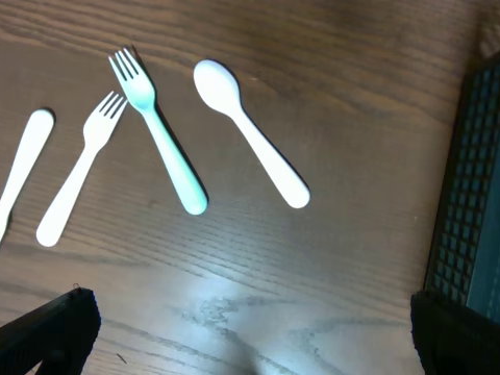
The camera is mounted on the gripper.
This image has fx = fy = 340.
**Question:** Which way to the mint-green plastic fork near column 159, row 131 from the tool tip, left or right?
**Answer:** Left.

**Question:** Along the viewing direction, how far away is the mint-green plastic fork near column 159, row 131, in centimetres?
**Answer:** 31.0cm.

